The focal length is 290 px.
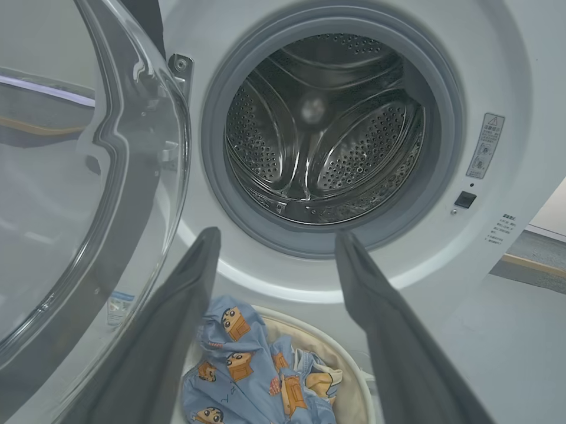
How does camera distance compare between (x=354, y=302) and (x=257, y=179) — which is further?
(x=257, y=179)

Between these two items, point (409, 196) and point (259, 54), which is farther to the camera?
point (409, 196)

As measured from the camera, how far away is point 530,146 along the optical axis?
33.5 cm

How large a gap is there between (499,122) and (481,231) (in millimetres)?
149

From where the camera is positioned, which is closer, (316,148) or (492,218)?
(492,218)

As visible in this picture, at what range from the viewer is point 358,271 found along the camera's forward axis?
8.4cm

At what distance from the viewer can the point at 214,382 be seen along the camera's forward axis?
1.341 ft

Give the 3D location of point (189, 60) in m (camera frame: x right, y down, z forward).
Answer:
(-0.105, -0.170, 0.319)

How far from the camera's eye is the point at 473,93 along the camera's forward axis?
0.326 meters

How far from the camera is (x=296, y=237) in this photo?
1.512 ft

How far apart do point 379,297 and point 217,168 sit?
0.341 meters

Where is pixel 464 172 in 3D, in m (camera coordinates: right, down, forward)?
(0.238, -0.051, 0.375)

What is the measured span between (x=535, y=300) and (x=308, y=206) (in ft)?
3.629

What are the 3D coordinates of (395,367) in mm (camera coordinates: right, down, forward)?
(24, 34, 63)

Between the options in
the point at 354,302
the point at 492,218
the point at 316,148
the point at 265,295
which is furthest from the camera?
the point at 316,148

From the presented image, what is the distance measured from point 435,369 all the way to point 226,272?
1.422 ft

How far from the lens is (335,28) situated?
29.6cm

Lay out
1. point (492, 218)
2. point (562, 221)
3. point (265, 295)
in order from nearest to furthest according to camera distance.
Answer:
1. point (492, 218)
2. point (265, 295)
3. point (562, 221)

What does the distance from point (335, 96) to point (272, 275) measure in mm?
414

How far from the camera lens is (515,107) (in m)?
0.324

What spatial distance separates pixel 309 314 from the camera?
500 millimetres

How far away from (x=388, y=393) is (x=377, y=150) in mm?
694

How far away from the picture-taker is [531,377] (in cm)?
79.9
